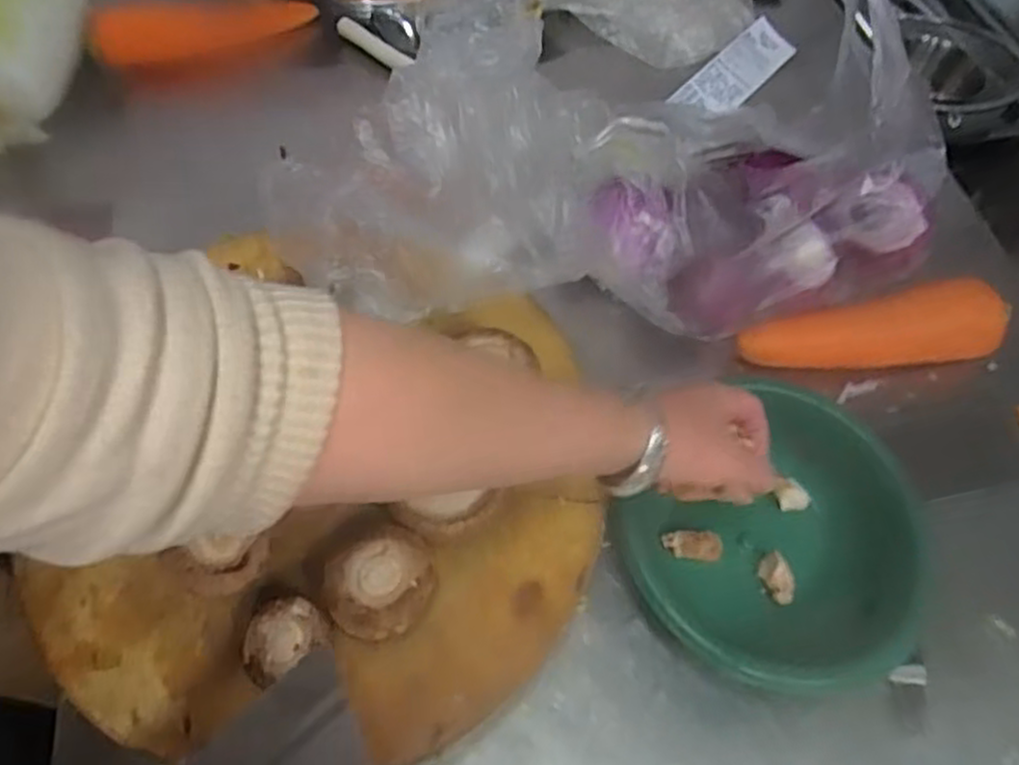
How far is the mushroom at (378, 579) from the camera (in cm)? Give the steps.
Edges: (380, 530), (380, 642)
Physical size ≈ 6.5 cm
Apparent size = 642 - 530 = 112 px
Focal length ≈ 770 px
Depth = focal length · physical size / apparent size = 770 · 6.5 / 112 = 44.7 cm
